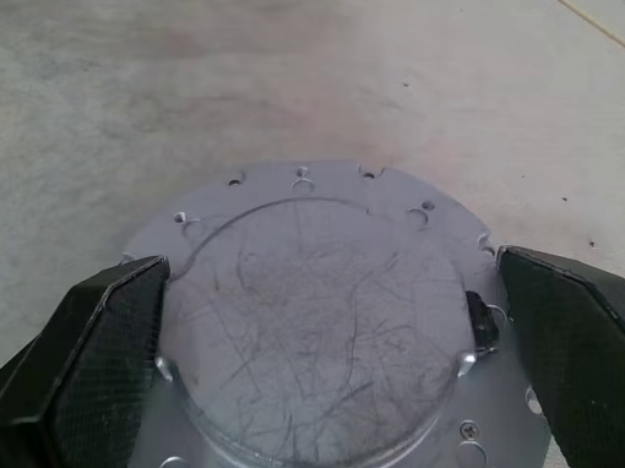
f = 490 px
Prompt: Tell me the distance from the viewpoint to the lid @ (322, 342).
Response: Estimated at 3.5 in.

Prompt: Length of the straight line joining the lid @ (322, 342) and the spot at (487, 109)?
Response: Approximately 5.1 in.

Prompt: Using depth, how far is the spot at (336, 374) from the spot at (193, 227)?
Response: Close to 1.8 in.

